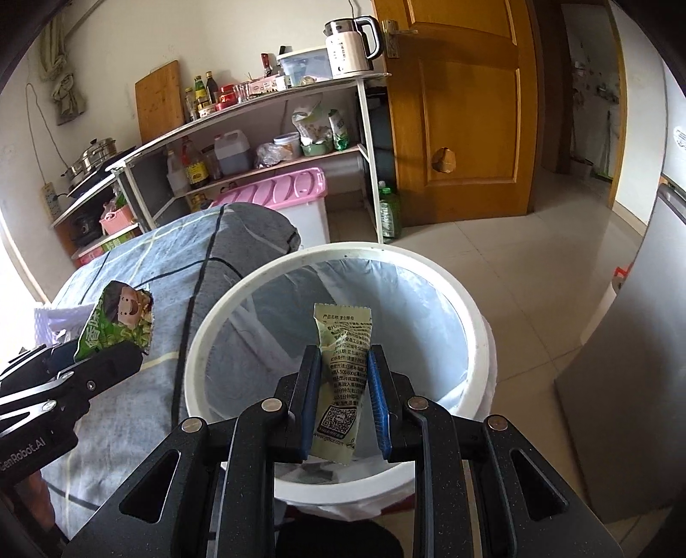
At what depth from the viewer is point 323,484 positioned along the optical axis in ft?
0.40

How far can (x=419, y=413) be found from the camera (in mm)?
72

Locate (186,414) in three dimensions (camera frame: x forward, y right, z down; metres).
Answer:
(0.160, -0.118, 0.096)

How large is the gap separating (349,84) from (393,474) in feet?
3.31

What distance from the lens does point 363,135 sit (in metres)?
1.01

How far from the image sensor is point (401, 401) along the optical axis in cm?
8.1

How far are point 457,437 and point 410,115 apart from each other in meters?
1.13

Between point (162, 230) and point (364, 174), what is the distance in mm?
1099

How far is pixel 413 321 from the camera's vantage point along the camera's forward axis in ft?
0.85

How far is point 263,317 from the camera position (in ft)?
0.92

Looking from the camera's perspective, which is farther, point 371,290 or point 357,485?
point 371,290

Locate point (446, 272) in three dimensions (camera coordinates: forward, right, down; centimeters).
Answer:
(22.0, 9.2, -1.4)

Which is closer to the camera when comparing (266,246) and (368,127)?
(266,246)

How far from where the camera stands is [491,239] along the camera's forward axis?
107.1cm

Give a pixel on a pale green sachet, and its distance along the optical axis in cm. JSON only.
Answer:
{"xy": [341, 374], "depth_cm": 11.4}

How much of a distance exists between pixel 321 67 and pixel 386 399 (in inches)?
46.66

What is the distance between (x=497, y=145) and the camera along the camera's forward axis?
93.3cm
